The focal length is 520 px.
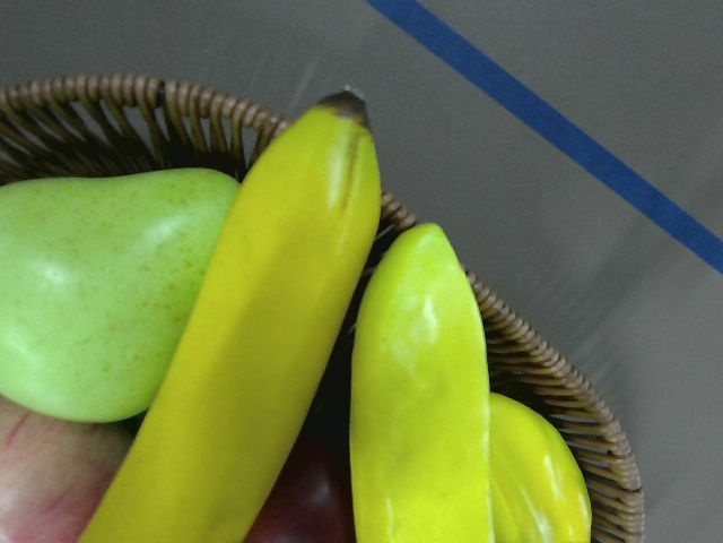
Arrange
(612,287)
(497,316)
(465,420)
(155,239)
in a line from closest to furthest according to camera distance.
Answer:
(465,420), (155,239), (497,316), (612,287)

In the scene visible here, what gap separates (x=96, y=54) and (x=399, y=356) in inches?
5.88

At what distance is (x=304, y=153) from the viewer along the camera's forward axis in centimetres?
12.4

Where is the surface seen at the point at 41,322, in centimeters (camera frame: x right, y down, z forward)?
(-8.0, 1.3, 12.9)

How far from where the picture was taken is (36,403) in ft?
0.454

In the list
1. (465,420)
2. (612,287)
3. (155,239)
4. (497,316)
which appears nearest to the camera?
(465,420)

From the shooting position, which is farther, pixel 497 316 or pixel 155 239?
pixel 497 316

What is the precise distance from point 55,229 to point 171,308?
0.035 m

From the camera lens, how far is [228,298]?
0.128m

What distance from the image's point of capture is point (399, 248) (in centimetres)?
13.5

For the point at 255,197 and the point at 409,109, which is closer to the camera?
the point at 255,197

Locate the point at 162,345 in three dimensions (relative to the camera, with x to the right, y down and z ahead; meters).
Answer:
(-0.055, 0.021, 0.144)

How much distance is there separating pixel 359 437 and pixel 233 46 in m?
0.136

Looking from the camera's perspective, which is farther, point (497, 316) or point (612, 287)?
point (612, 287)

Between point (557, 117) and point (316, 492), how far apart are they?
153 mm

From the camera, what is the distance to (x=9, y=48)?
17.8 cm

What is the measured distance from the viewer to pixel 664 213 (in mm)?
202

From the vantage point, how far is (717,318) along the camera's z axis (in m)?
0.216

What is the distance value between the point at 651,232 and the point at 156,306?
0.182 meters

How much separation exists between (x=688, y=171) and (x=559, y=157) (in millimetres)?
51

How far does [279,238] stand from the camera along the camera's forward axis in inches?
4.90

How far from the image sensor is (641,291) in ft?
0.694

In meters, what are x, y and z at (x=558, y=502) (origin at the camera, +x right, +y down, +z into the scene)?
(0.068, 0.081, 0.180)
